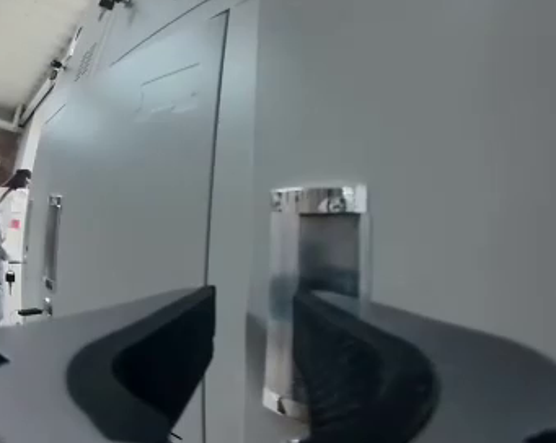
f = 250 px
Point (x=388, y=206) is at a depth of 11.4 cm.
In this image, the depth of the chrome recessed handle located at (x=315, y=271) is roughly 11.8 cm.
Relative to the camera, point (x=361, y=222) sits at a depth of 11.4 cm.
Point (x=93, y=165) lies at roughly 21.7 cm from the camera.
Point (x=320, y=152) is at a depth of 11.0 cm.
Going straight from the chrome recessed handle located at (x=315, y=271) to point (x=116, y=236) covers 16.8 cm.
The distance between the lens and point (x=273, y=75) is 12.3 cm.
